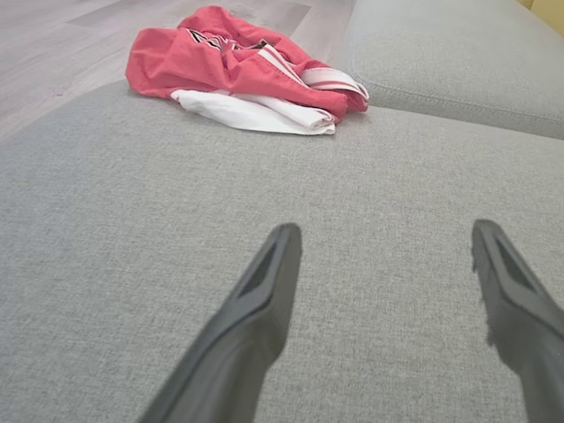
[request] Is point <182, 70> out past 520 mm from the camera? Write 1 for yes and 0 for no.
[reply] 0
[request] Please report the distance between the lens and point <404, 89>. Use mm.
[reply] ~602 mm
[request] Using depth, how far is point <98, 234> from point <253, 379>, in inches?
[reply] ~8.7 in
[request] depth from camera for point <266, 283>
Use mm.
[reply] ~86 mm
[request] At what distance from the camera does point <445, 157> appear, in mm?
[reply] ~354 mm
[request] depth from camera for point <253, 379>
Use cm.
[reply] ~7.7 cm
